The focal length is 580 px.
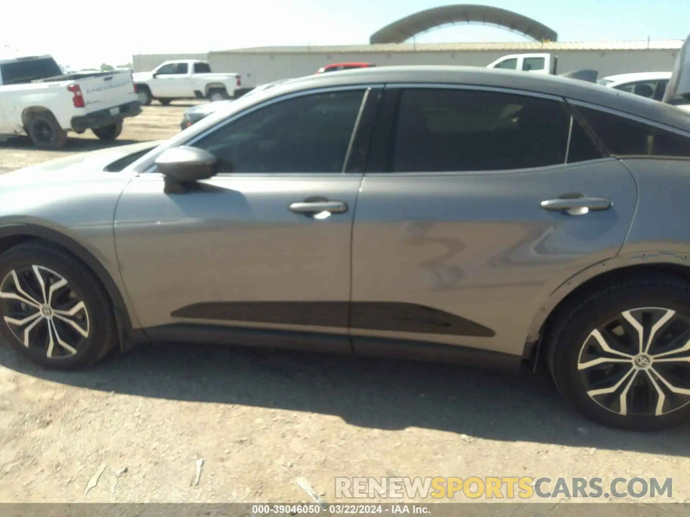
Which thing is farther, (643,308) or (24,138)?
(24,138)

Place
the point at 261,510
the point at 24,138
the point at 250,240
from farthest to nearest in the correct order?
the point at 24,138 > the point at 250,240 > the point at 261,510

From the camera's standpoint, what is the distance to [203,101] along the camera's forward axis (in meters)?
24.6

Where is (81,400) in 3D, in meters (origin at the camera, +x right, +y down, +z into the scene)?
(-1.40, 0.76, 3.07)

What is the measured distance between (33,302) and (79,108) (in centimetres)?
954

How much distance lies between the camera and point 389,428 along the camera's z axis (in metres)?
2.85

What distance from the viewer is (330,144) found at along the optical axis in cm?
286

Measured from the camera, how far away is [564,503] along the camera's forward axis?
94.0 inches

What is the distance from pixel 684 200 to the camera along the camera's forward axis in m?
2.48

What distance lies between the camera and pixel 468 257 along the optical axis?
2645 millimetres

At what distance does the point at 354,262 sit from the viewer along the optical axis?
272cm

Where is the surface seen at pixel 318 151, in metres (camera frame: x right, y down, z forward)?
(-0.13, -0.53, 2.86)

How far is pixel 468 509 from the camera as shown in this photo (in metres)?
2.37

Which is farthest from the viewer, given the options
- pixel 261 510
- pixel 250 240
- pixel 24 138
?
pixel 24 138

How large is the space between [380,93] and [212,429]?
185 cm

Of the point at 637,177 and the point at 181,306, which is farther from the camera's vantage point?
the point at 181,306

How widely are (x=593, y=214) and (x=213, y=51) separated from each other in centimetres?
3674

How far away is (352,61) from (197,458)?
1357 inches

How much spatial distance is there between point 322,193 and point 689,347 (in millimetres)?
1804

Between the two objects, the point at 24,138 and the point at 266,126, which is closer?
the point at 266,126

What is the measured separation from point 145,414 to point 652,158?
8.93 ft

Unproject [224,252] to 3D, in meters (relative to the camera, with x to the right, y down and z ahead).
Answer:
(-0.59, -0.03, 2.84)

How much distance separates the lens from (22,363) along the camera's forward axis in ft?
11.3
